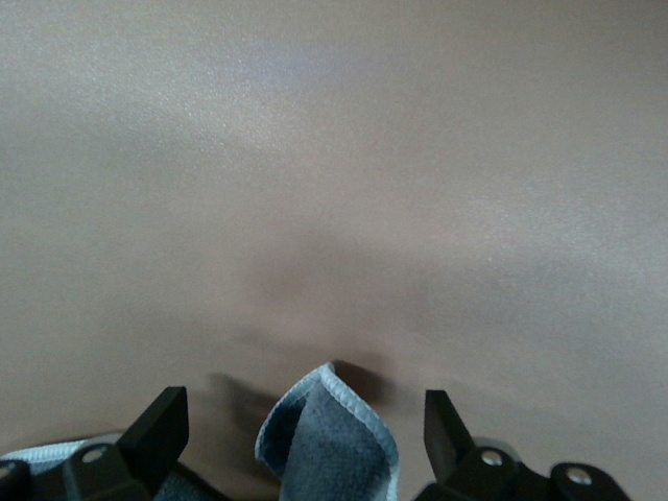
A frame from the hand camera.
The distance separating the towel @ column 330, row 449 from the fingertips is 3.2 cm.
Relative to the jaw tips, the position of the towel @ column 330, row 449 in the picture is lower.
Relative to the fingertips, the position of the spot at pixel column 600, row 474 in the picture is lower.
